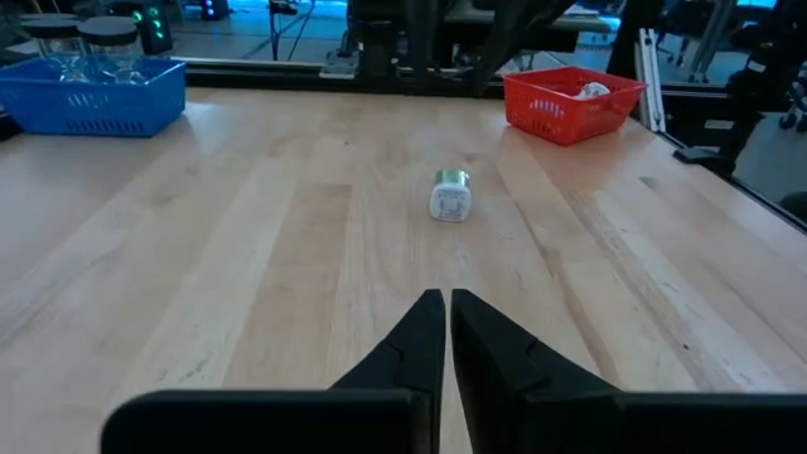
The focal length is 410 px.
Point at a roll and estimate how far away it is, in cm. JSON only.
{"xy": [450, 198], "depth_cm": 31.4}
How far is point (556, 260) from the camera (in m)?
0.285
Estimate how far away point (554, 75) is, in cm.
54.4
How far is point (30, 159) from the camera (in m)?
0.368
